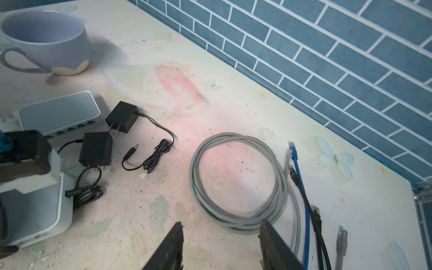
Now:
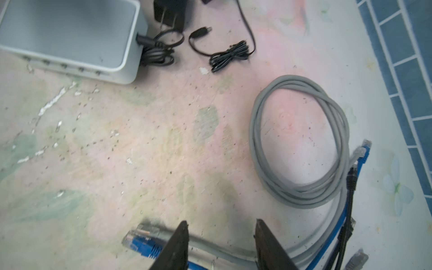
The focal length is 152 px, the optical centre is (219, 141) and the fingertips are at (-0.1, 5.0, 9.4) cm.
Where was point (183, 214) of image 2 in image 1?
out of view
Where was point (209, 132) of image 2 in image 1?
[164, 217]
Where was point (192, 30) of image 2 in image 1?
[123, 155]
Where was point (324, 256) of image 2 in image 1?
[313, 255]
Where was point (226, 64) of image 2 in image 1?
[157, 161]
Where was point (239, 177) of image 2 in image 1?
[205, 237]
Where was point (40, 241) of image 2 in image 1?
out of view
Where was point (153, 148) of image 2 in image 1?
[122, 262]
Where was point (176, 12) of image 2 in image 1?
[96, 157]
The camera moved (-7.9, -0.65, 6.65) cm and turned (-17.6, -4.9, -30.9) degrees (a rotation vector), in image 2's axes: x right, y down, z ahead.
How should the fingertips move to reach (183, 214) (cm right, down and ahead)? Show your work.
Same point in image 1: out of view, so can't triangulate
Depth by eye ~ 17.9 cm
Right of the camera ~ -4.3 cm
Down from the camera ~ 8.1 cm
From the fingertips = (right, down, depth) - fingertips = (-4.3, 8.1, 17.9) - (-0.1, 5.0, 9.4) = (-4.2, 3.1, 8.5) cm
Between the fingers? no
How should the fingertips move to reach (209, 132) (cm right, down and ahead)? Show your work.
Same point in image 1: (164, 217)
Lens distortion: small
Corrected for the turn = (164, 217) rotated by (17.6, 4.9, 30.9) degrees = (165, 135)
Shift in x = 165 - 209 = -44 px
Pixels from centre = 165 - 219 = -54 px
Depth = (focal length * move right - pixels from centre * move ahead) / shift = (152 * (-7.9) - (-54) * 6.65) / (-44) = (-1200.8 - (-359.1)) / (-44) = -841.7 / (-44) = 19.1 cm
Right of the camera = (x - centre x) * depth / focal length = (209 - 219) * 19.1 / 152 = -1.3 cm
Down from the camera = (y - centre y) * depth / focal length = (132 - 141) * 19.1 / 152 = -1.1 cm
From the fingertips = (right, down, depth) - fingertips = (-1.3, -1.1, 19.1) - (-0.1, 5.0, 9.4) = (-1.2, -6.1, 9.7) cm
Between the fingers? no
